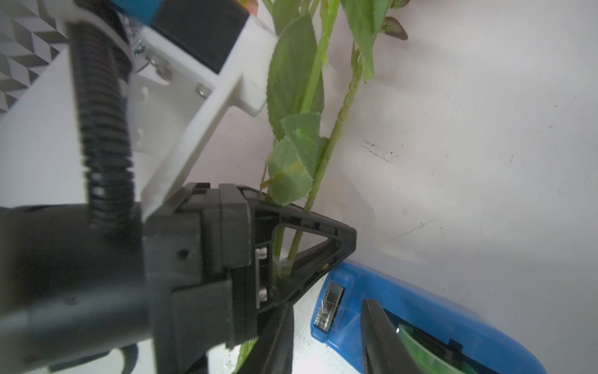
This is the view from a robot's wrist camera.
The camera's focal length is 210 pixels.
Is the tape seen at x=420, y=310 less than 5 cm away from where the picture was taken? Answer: no
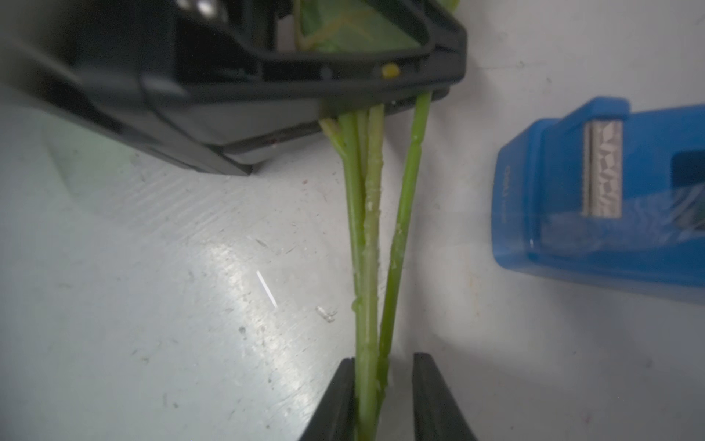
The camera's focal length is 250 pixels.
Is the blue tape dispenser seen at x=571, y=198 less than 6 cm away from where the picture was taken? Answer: no
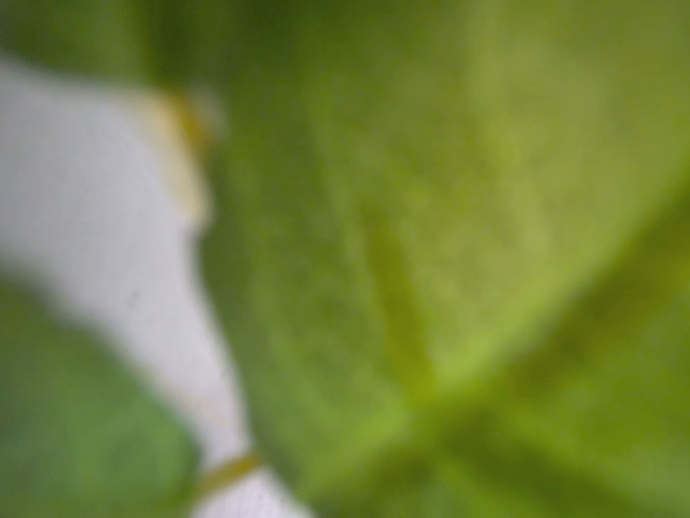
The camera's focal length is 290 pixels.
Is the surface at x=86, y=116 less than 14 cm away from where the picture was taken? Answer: yes
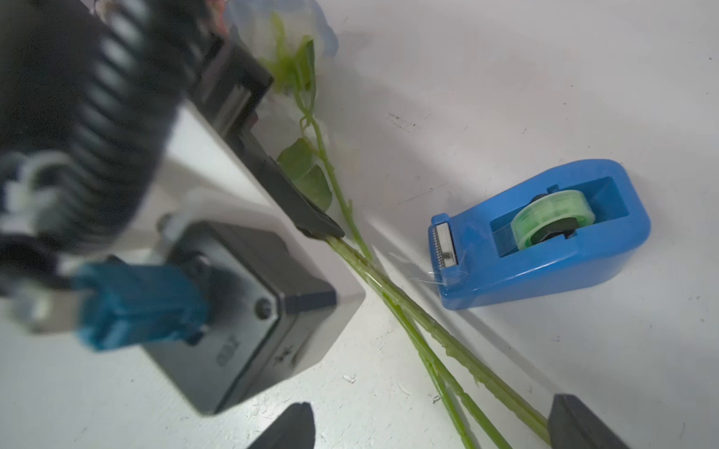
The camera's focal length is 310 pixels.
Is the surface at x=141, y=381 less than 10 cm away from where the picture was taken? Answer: no
